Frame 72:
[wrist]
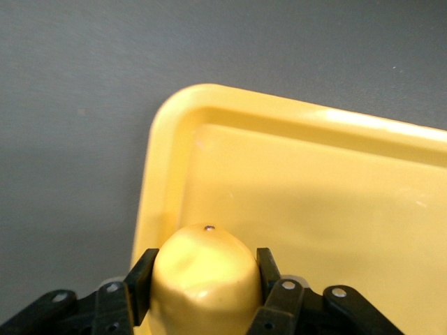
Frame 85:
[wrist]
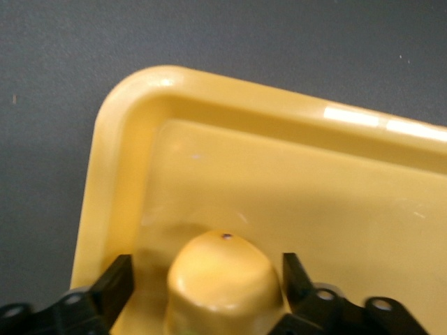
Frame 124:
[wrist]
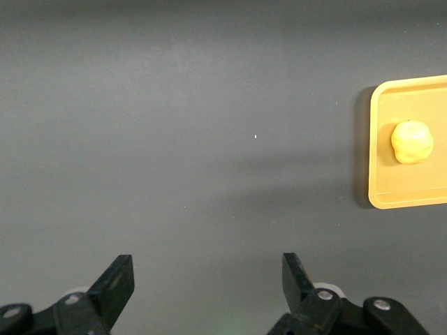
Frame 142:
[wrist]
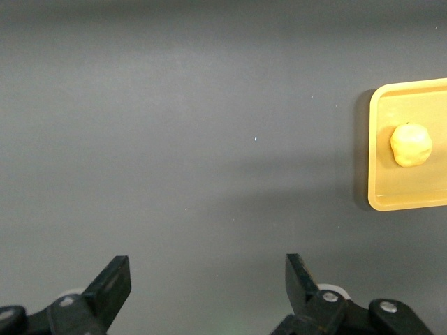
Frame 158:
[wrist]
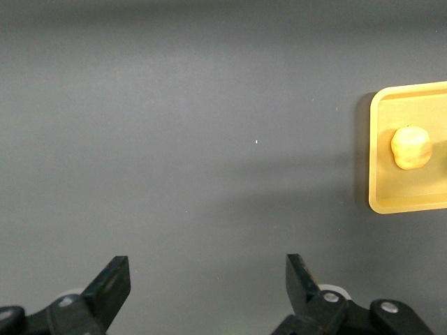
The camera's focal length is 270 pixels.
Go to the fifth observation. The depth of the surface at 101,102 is 55.5 cm.
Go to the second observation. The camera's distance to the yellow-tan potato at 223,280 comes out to 13.2 cm.
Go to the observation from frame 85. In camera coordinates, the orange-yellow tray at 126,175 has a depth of 15.0 cm.
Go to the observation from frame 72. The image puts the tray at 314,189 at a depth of 21.6 cm.
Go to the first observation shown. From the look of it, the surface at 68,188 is 20.7 cm from the camera.
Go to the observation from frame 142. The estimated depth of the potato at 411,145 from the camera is 52.3 cm.
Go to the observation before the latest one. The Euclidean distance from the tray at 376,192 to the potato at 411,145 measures 12.4 cm.
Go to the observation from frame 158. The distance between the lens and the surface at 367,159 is 57.8 cm.
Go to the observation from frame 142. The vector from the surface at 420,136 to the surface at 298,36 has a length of 30.4 cm.
